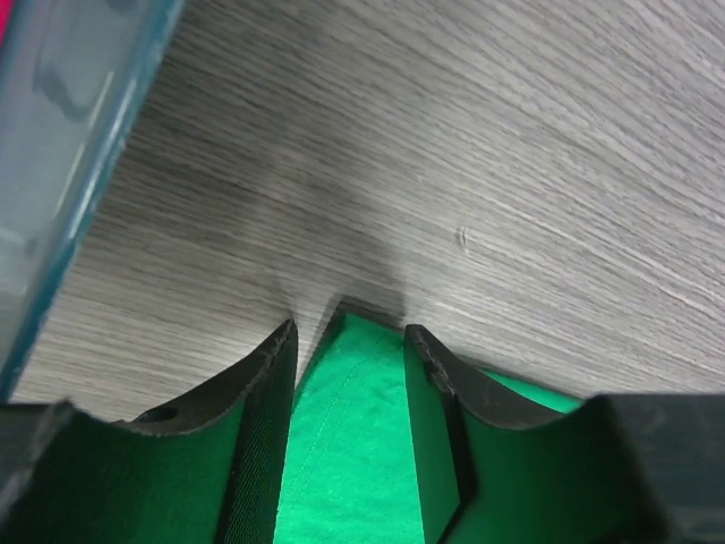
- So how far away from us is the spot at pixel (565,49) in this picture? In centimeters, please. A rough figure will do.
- About 13 cm
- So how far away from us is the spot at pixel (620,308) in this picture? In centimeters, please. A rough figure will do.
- About 18 cm
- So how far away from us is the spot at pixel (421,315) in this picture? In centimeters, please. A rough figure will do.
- About 16 cm
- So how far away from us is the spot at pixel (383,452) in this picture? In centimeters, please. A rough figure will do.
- About 19 cm
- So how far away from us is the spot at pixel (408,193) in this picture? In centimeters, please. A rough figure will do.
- About 14 cm
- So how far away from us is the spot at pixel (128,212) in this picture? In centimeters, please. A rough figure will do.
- About 12 cm
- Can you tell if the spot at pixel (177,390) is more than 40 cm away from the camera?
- No
